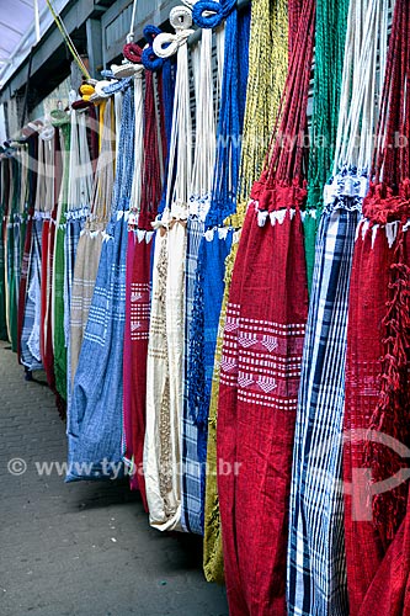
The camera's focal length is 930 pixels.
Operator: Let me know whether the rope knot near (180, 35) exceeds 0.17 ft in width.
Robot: Yes.
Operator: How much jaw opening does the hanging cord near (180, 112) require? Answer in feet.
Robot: 0.2 ft.
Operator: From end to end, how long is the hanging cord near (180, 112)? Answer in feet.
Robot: 2.4 ft.
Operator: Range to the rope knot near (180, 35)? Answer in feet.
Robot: 10.5 ft.
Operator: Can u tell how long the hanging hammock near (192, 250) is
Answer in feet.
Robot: 5.6 ft.
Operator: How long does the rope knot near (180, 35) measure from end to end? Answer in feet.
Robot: 0.6 ft.
